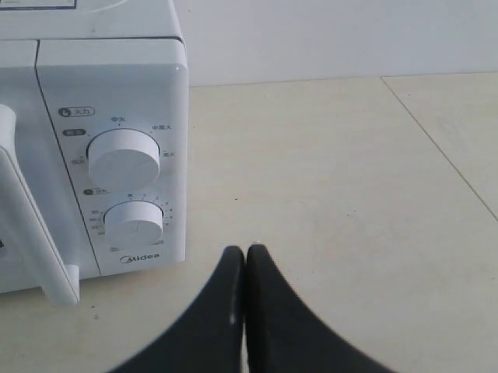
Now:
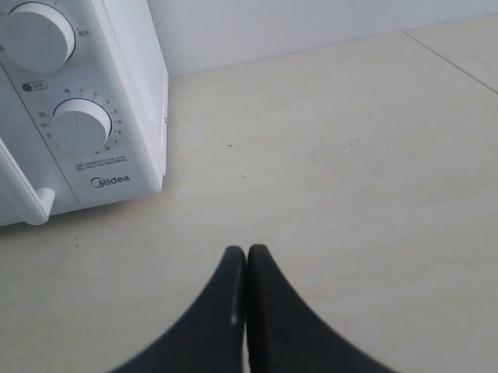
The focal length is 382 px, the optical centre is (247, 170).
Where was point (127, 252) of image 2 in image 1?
[153, 329]
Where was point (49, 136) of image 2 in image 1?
[95, 227]
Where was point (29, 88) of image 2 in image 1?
[91, 193]
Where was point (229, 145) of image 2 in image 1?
[235, 198]
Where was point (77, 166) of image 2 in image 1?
[112, 248]
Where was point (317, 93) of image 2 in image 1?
[311, 143]
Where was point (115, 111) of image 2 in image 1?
[170, 209]
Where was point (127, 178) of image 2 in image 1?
[157, 255]
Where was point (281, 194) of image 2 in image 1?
[293, 269]
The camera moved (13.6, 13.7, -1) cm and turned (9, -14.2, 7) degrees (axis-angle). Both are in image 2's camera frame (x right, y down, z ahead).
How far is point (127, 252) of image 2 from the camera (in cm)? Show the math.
In image 1: (153, 329)
Lens distortion: small
Without the rotation = (153, 329) rotated by (-9, 14.2, -7) degrees = (271, 405)
Parallax in y = 405 - 252 = 153 px
Pixels from centre = 405 - 170 = 235 px
Depth = (focal length * move down - pixels from centre * move ahead) / parallax = (382 * 13.7 - 235 * (-1)) / 153 = (5233.4 - (-235)) / 153 = 5468.4 / 153 = 35.7 cm
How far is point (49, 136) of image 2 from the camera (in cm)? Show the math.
In image 1: (95, 227)
Lens distortion: small
Without the rotation = (95, 227) rotated by (-9, 14.2, -7) degrees = (204, 297)
Parallax in y = 297 - 136 = 161 px
Pixels from centre = 297 - 170 = 127 px
Depth = (focal length * move down - pixels from centre * move ahead) / parallax = (382 * 13.7 - 127 * (-1)) / 161 = (5233.4 - (-127)) / 161 = 5360.4 / 161 = 33.3 cm
